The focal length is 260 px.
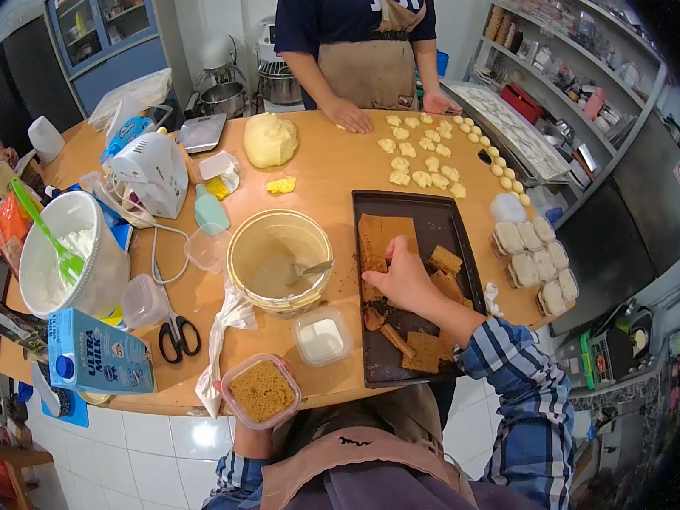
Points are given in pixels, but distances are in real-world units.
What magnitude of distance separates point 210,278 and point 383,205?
35.6 cm

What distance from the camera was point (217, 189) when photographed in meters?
0.491

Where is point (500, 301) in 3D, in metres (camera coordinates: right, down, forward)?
(0.329, 0.093, 0.455)

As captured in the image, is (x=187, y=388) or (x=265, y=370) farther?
(x=187, y=388)

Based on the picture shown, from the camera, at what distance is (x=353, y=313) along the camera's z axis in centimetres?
40.8

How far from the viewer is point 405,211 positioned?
51.6 cm

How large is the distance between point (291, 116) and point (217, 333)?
58.6 centimetres

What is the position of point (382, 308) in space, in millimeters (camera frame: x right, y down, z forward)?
(71, 88, 421)

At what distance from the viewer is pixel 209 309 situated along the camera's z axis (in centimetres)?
38.7

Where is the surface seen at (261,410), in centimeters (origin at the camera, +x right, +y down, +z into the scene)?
(-8.6, 17.9, 25.1)

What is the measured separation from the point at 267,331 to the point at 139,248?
32.8 cm

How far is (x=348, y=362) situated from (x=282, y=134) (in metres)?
0.500

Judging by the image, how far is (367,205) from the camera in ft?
1.666

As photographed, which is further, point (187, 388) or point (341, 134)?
point (341, 134)

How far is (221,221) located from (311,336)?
10.94 inches

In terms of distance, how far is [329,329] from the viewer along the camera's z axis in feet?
1.286

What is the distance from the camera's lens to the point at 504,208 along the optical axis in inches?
20.94

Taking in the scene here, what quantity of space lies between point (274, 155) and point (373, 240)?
0.300m

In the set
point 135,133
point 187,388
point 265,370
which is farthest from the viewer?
point 135,133

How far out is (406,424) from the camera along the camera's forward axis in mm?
459

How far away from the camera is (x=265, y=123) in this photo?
22.17 inches

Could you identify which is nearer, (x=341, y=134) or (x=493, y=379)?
(x=493, y=379)

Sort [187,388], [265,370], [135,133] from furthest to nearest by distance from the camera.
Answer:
[135,133] → [187,388] → [265,370]
